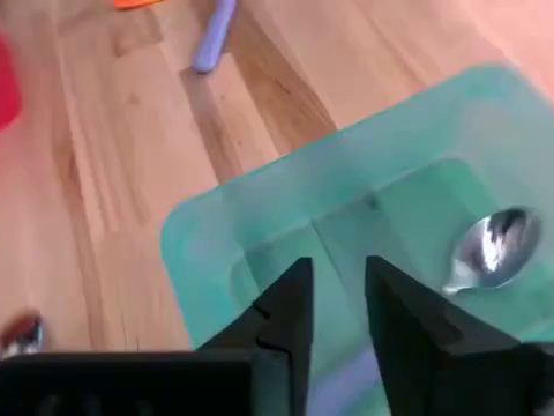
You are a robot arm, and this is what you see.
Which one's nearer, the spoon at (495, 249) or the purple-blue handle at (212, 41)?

The spoon.

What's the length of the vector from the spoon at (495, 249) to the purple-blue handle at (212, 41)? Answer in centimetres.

25.3 cm.

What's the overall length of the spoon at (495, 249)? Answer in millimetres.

54 mm.

